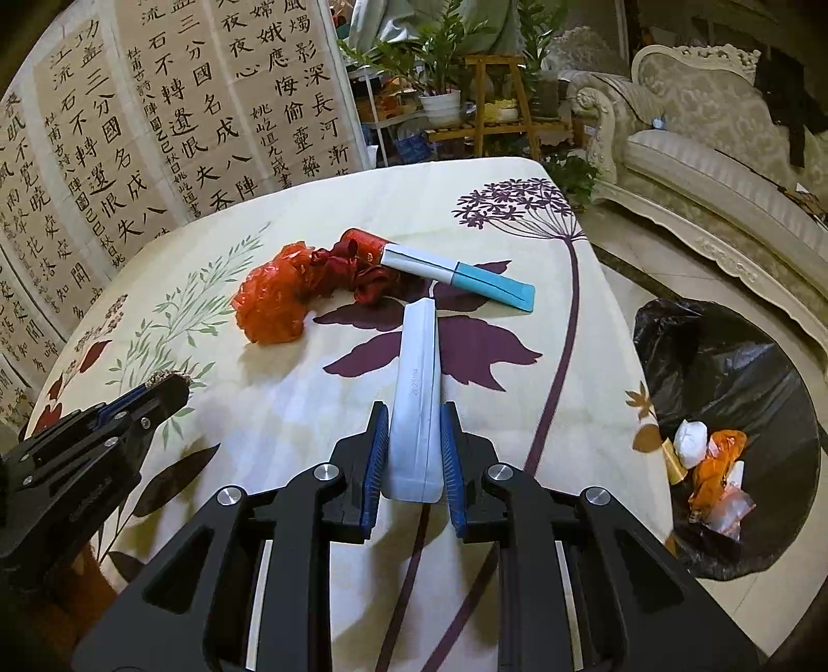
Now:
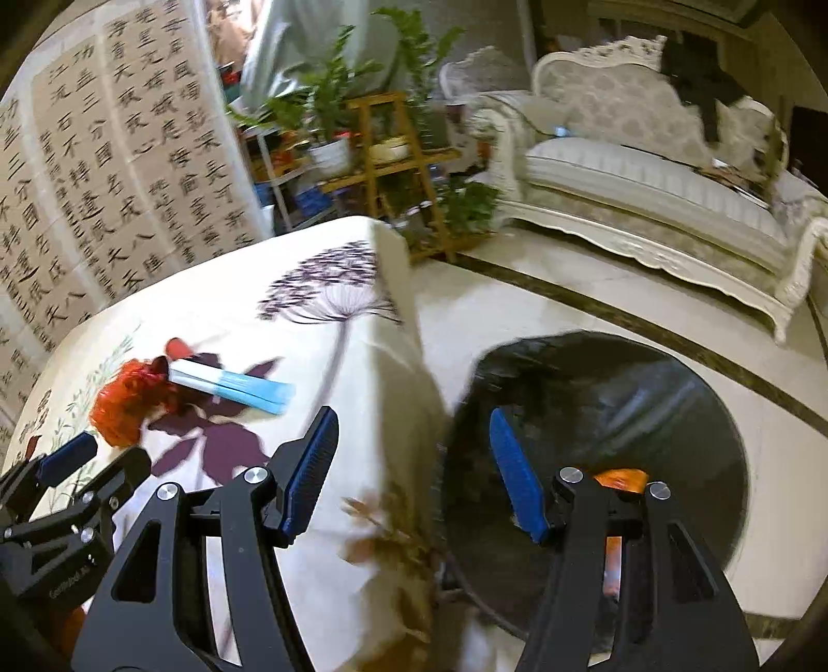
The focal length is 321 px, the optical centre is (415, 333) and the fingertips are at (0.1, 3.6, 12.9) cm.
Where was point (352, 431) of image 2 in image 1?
[614, 334]
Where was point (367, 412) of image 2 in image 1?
[620, 320]
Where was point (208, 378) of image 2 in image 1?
[440, 264]
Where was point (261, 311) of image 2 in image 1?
[462, 219]
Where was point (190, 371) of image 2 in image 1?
[412, 254]
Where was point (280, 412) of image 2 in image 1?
[531, 310]
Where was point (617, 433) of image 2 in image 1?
[731, 398]
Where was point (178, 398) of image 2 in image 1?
[381, 287]
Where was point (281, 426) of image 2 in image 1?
[538, 323]
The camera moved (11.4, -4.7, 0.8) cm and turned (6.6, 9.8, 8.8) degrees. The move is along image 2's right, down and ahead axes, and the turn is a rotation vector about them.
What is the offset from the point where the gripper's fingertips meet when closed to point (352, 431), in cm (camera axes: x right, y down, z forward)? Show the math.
Same point in image 1: (614, 334)
Lens distortion: too large to triangulate
Depth by eye ~ 15.8 cm
Right of the camera ~ -3.3 cm
Down from the camera ~ 5.1 cm
From the fingertips = (right, down, depth) - fingertips = (-3.3, 5.1, 15.8) - (0.1, 3.6, 12.9) = (-3.4, 1.5, 2.9) cm
Is that point where the fingertips would close? no
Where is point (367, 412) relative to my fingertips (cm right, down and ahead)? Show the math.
Same point in image 1: (620, 320)
Lens distortion: too large to triangulate
Depth by eye ~ 16.6 cm
Right of the camera ~ -2.6 cm
Down from the camera ~ 4.2 cm
From the fingertips = (right, down, depth) - fingertips = (-2.6, 4.2, 16.6) - (0.1, 3.6, 12.9) = (-2.7, 0.6, 3.7) cm
Is that point where the fingertips would close? no
